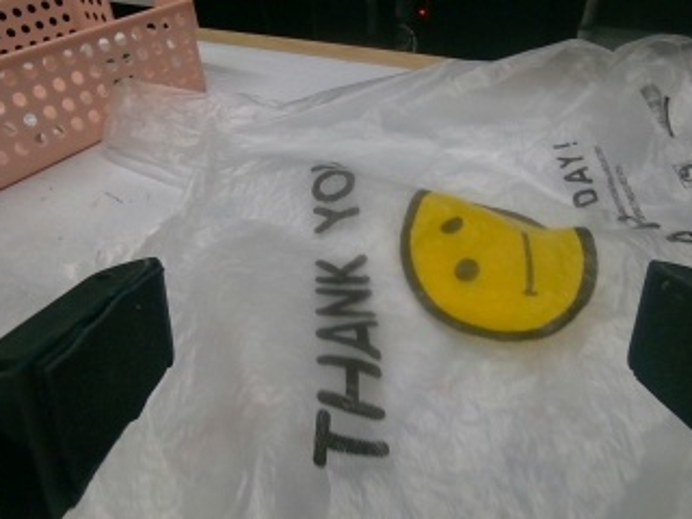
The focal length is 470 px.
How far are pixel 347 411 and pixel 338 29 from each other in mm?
1683

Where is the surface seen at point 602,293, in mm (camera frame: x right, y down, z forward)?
(115, 15, 206)

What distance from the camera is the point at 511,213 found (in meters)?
0.26

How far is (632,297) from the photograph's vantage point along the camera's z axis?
0.20 metres

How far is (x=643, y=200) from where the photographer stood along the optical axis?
239 millimetres

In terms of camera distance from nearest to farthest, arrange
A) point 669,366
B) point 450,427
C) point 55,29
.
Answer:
point 669,366 → point 450,427 → point 55,29

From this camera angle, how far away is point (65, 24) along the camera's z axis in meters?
0.52

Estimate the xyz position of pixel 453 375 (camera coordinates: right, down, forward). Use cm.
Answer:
(4.2, 4.5, 18.3)

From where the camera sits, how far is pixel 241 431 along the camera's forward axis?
17.7 cm

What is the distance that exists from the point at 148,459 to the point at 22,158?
0.924ft

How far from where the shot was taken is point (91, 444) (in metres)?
0.07

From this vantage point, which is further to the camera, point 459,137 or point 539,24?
point 539,24

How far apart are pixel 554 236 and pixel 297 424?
0.474 ft

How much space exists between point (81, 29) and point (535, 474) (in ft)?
2.01

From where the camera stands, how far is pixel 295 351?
0.668ft

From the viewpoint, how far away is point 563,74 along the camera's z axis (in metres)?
0.29

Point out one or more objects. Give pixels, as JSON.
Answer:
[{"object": "film", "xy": [368, 357]}]

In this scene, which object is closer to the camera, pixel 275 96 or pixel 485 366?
pixel 485 366
